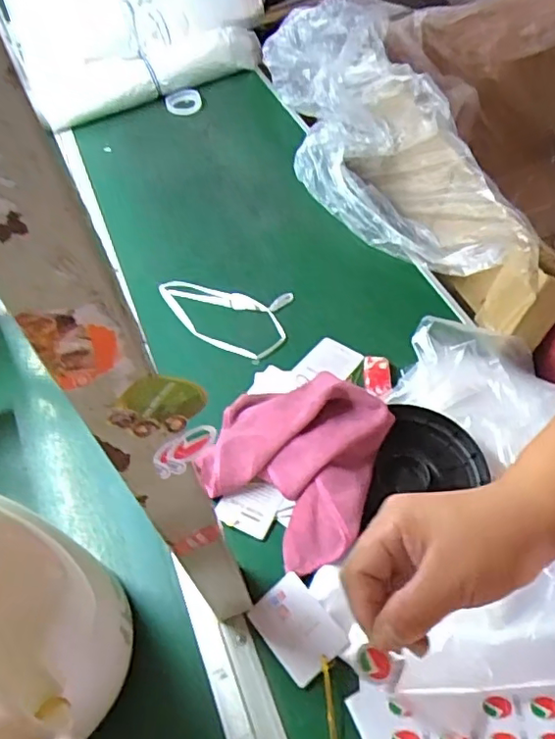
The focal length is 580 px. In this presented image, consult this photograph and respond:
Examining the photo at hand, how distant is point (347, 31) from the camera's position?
2.843 feet

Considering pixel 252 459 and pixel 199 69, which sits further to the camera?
pixel 199 69

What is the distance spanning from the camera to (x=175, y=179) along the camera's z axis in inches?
33.97

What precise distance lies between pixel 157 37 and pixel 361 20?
0.359m

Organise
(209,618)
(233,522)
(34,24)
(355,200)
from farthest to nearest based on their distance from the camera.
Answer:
(34,24) → (355,200) → (233,522) → (209,618)

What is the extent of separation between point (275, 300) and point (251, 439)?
0.675ft

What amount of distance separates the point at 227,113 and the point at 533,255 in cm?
61.5

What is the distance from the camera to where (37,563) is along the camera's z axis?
1.246 ft

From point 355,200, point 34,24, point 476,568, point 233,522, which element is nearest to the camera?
point 476,568

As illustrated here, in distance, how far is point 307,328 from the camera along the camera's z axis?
2.144 feet

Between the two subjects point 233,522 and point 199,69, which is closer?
point 233,522

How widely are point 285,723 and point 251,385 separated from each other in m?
0.311

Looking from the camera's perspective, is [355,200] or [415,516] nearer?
[415,516]

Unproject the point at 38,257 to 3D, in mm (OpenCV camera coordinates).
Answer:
(-64, -30, 156)

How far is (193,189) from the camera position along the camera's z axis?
83.5cm

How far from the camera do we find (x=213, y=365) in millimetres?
633

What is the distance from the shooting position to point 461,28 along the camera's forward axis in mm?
892

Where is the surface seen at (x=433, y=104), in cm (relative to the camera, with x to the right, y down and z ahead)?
(19.0, -32.1, 70.3)

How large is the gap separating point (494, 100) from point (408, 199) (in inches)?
16.05

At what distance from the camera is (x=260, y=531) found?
0.510 m

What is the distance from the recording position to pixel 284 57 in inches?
35.00

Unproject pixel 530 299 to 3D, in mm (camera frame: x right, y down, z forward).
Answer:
(244, -67, 558)

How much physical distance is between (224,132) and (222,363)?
0.488 metres
